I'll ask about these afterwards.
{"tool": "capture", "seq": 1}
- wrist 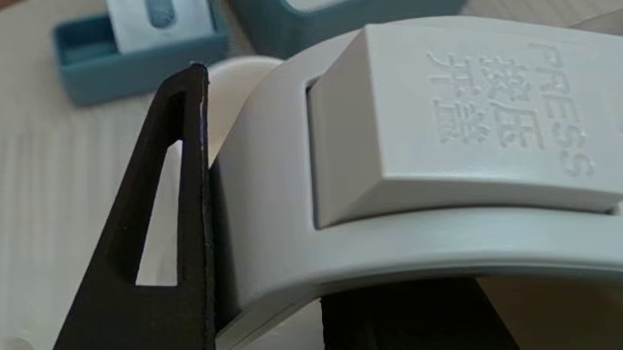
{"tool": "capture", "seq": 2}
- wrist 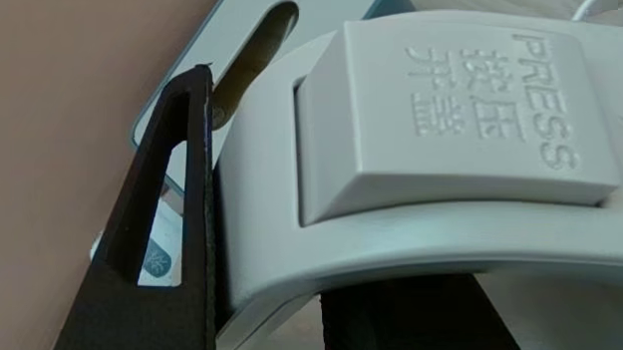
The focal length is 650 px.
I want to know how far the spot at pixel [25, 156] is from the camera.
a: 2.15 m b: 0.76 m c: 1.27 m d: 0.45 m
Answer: d
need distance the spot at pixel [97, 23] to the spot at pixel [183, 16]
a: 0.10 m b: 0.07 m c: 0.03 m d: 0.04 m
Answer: b
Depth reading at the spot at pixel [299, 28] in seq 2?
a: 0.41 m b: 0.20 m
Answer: a
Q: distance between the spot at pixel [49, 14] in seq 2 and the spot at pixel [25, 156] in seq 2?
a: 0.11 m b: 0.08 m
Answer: a
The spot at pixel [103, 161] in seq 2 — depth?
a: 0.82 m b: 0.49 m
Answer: b
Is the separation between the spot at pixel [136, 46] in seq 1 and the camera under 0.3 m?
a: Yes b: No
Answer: b
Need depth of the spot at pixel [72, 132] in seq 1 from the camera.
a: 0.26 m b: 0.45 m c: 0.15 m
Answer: b
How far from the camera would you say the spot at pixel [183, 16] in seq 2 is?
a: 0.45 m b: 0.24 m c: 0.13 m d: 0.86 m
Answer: a
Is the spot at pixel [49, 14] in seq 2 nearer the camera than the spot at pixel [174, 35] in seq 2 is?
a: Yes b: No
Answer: a
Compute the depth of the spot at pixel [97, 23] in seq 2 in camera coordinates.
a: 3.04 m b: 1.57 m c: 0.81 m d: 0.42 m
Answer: d
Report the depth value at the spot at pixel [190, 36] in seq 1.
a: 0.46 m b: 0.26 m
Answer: a
